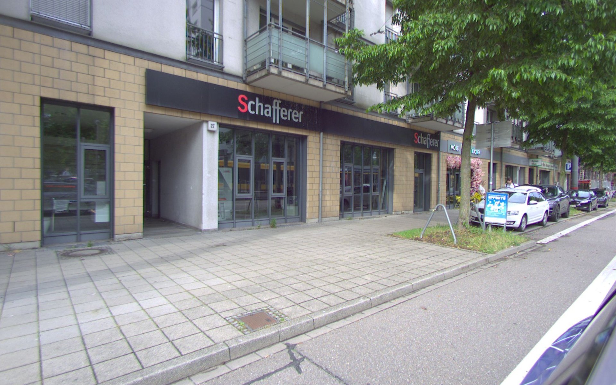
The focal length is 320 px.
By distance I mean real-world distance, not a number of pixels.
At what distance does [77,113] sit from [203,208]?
3.54 meters

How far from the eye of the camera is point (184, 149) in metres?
9.79

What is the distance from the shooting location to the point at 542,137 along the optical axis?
21859 mm

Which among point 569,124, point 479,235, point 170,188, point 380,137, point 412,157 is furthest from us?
point 569,124

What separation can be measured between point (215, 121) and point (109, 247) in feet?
13.2

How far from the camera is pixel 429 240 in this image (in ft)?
27.2

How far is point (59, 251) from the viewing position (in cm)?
622

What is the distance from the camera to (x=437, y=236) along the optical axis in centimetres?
889

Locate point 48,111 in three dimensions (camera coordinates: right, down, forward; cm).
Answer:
(-630, -183, 786)

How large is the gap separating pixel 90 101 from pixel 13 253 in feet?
10.7

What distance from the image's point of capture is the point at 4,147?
6088 millimetres

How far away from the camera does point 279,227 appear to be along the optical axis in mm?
9928

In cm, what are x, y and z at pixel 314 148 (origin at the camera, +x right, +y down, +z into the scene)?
(39, -137, 1129)

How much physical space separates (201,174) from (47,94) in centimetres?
364

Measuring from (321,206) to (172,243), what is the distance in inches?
219

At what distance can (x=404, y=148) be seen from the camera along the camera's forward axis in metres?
14.9

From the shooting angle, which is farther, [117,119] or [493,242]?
[493,242]

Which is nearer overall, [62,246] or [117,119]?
[62,246]

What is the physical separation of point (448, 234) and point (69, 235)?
9.46 metres

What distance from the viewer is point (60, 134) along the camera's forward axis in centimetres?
978

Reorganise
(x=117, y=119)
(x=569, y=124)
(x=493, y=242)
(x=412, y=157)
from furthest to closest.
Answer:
(x=569, y=124), (x=412, y=157), (x=493, y=242), (x=117, y=119)

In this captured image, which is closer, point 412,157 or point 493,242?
point 493,242

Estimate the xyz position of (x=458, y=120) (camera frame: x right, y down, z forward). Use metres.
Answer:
(7.67, -3.27, 15.78)
